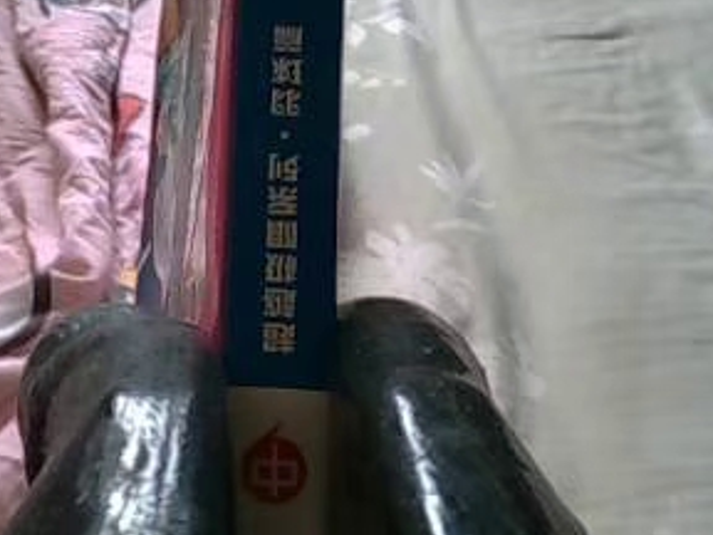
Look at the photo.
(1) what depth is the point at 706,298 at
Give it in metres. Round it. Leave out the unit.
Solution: 0.57
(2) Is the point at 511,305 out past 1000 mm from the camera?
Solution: No
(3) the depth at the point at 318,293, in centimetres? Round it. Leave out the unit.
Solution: 9
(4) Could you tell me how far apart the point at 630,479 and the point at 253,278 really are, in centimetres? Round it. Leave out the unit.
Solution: 42
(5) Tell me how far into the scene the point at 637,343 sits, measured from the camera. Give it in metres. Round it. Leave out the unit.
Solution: 0.55
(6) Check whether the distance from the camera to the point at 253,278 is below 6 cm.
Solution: No
